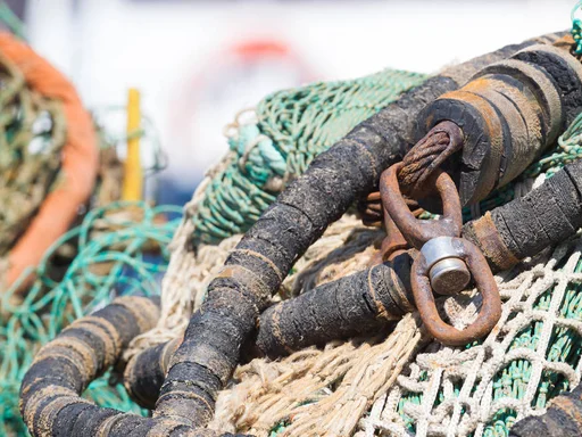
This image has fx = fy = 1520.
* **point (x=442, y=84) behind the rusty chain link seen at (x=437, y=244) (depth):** 1.0 feet
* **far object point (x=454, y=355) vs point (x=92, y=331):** Point (x=92, y=331)
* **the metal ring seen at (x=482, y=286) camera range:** 4.9 feet
